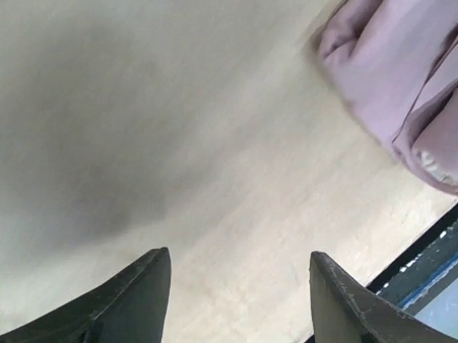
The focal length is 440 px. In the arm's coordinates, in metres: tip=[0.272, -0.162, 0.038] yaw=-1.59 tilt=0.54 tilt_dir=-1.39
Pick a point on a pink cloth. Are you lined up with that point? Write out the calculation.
Pink cloth: pixel (436, 19)
Going straight down, the gripper lands at: (198, 199)
Gap right in the picture: about 0.105 m
Gap up in the picture: about 0.052 m
Picture right, in the arm's axes = (cos(yaw), sin(yaw)) = (cos(-1.59), sin(-1.59)) = (-0.019, -1.000)
Picture up, in the arm's axes = (-sin(yaw), cos(yaw)) = (1.000, -0.019)
Move = gap right * picture right + gap up * picture up = 0.105 * (-0.019, -1.000) + 0.052 * (1.000, -0.019) = (0.050, -0.106) m
Goal = tip + move = (0.272, -0.162) + (0.050, -0.106) = (0.322, -0.268) m
Length of the move = sqrt(0.050^2 + (-0.106)^2) = 0.117 m
Lined up (within 0.02 m)? 0.117 >= 0.02, so no
